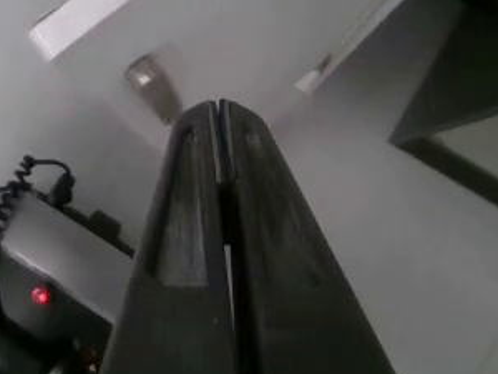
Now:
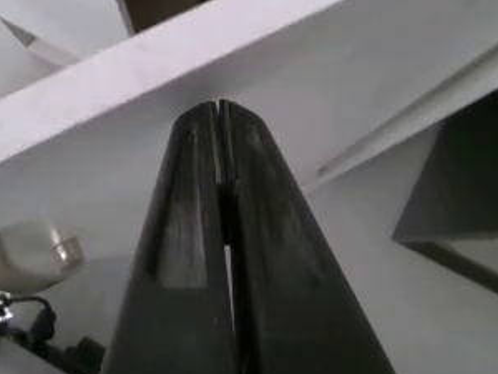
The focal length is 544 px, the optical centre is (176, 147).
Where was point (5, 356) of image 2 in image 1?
[30, 209]
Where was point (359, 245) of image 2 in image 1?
[355, 146]
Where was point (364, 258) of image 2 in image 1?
[359, 158]
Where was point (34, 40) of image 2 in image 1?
out of view
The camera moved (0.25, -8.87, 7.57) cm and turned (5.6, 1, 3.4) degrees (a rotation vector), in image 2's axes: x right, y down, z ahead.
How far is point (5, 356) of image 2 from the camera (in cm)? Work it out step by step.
In image 1: (30, 209)
Lens distortion: small
Without the rotation = (30, 209) rotated by (-5.6, -1, -3.4) degrees = (23, 273)
Parallax in y = 273 - 356 = -83 px
Pixels from centre = 273 - 147 = 126 px
Depth = (focal length * move down - pixels from centre * move ahead) / parallax = (544 * (-8.87) - 126 * 7.57) / (-83) = (-4825.28 - 953.82) / (-83) = -5779.1 / (-83) = 69.6 cm
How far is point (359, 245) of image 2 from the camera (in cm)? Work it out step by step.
In image 1: (355, 146)
Lens distortion: small
Without the rotation = (355, 146) rotated by (-5.6, -1, -3.4) degrees = (346, 189)
Parallax in y = 189 - 245 = -56 px
Pixels from centre = 189 - 147 = 42 px
Depth = (focal length * move down - pixels from centre * move ahead) / parallax = (544 * (-8.87) - 42 * 7.57) / (-56) = (-4825.28 - 317.94) / (-56) = -5143.22 / (-56) = 91.8 cm
